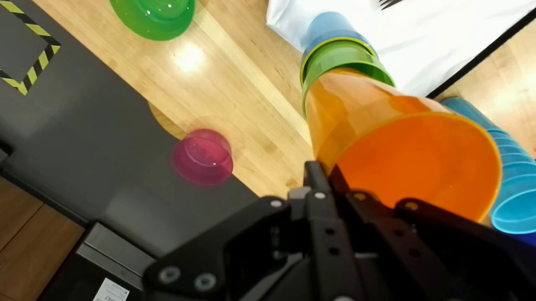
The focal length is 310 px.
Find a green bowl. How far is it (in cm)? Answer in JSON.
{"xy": [159, 19], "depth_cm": 46.1}
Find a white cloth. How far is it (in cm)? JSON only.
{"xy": [429, 34], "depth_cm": 44.8}
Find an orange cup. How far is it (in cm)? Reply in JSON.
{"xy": [406, 149], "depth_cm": 21.1}
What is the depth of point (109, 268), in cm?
222.4
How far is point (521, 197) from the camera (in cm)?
38.4
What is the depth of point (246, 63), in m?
0.498
